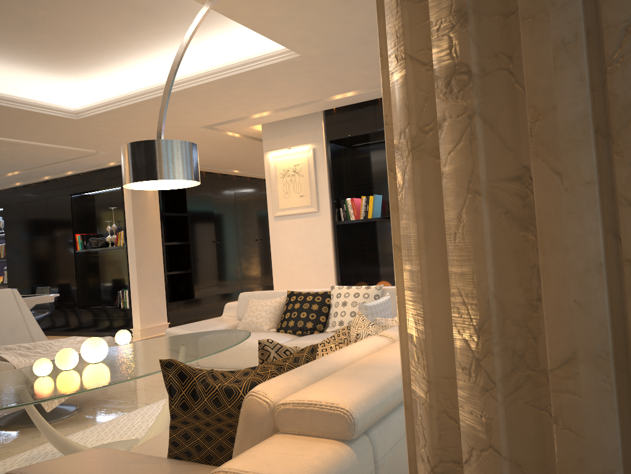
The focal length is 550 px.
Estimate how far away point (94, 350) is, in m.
2.982
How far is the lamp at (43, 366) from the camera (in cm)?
278.2
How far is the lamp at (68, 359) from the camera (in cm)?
290.2
